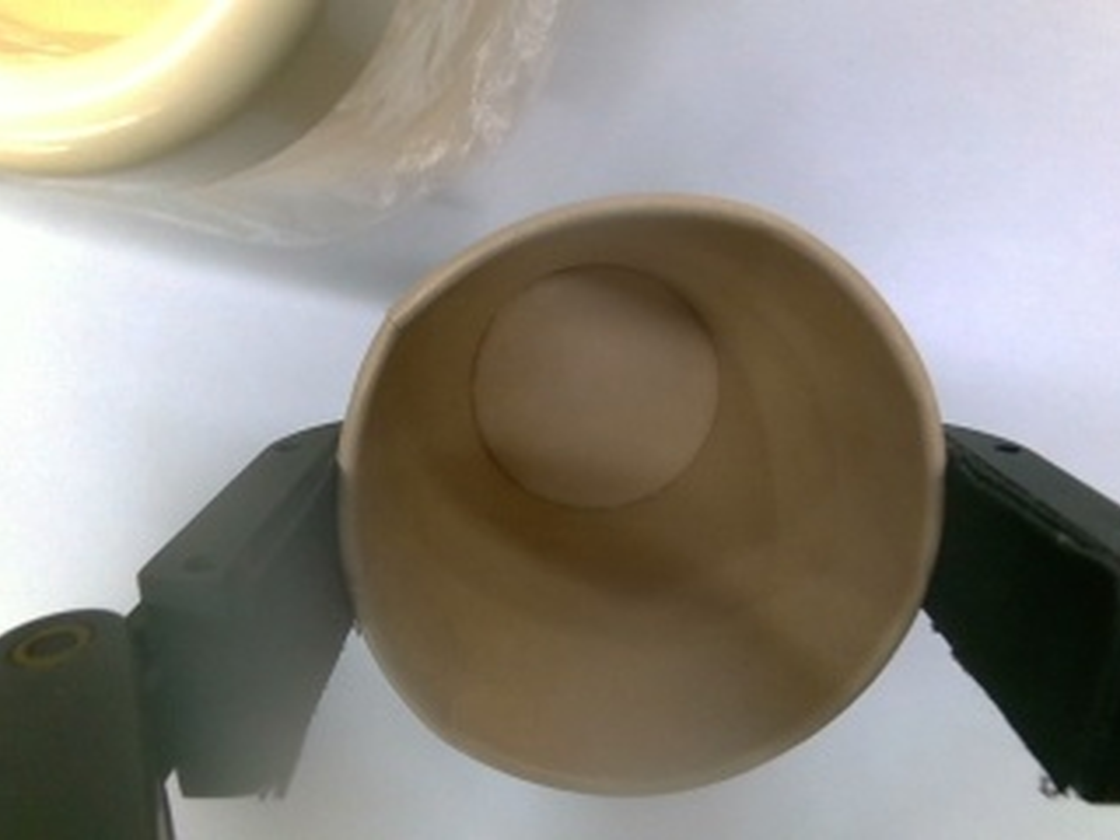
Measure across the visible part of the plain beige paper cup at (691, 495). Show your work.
Actual size ≈ 6.9 cm
Opposite edges: (344, 495), (939, 495)
Size in pixels = 939 - 344 = 595 px
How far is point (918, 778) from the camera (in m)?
0.245
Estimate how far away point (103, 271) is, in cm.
20.5
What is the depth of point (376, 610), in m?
0.089
